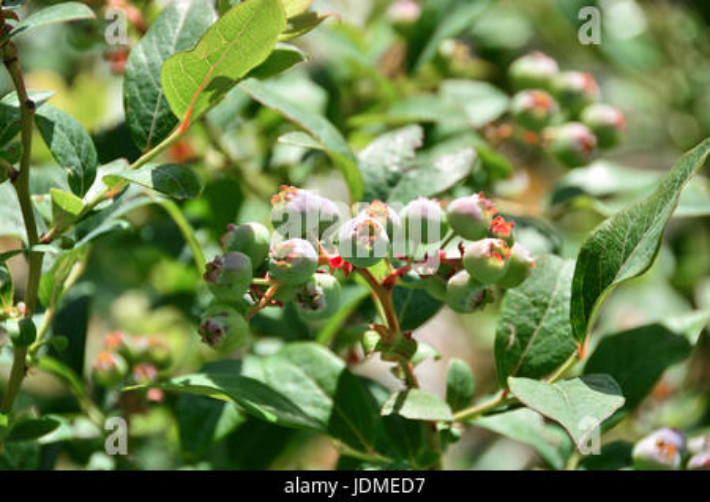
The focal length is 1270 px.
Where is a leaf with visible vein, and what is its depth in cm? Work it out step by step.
Pixel: (535, 322)
Edge pixels: (504, 385), (557, 258)
Size in pixels = √((557 - 504)² + (385 - 258)²) = 138 px
Physical size ≈ 3.0 cm
Distance = focal length × physical size / size in pixels = 1270 × 3.0 / 138 = 27.6 cm
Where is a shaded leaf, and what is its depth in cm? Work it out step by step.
Pixel: (245, 397)
Edge pixels: (160, 384), (321, 427)
Size in pixels = √((321 - 160)² + (427 - 384)²) = 167 px
Physical size ≈ 3.4 cm
Distance = focal length × physical size / size in pixels = 1270 × 3.4 / 167 = 25.9 cm
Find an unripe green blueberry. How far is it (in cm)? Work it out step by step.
Pixel: (302, 213)
Edge pixels: (272, 209), (338, 218)
Size in pixels = √((338 - 272)² + (218 - 209)²) = 67 px
Physical size ≈ 1.3 cm
Distance = focal length × physical size / size in pixels = 1270 × 1.3 / 67 = 24.6 cm
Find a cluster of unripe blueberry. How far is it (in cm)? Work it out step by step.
Pixel: (357, 250)
Edge pixels: (205, 275), (518, 243)
Size in pixels = √((518 - 205)² + (275 - 243)²) = 315 px
Physical size ≈ 6.1 cm
Distance = focal length × physical size / size in pixels = 1270 × 6.1 / 315 = 24.6 cm
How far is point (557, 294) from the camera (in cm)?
27.4
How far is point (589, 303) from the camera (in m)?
0.253
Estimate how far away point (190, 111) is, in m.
0.254
